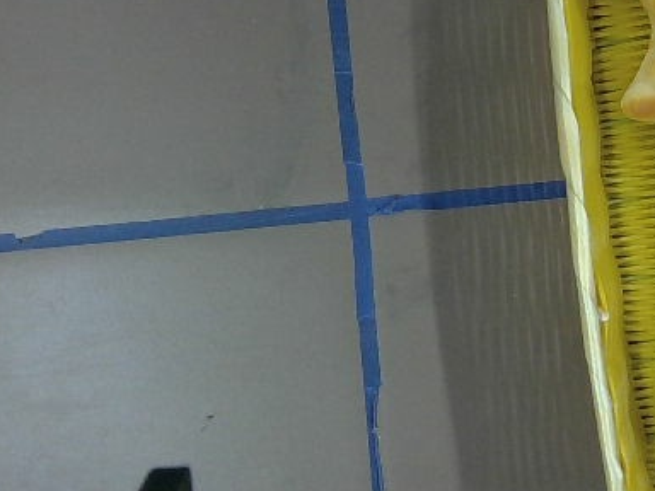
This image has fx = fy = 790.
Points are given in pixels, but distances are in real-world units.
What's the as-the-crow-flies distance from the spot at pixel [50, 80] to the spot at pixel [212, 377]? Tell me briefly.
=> About 184 mm.
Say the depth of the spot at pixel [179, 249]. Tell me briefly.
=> Depth: 440 mm.
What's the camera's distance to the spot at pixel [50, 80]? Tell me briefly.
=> 431 mm or so.
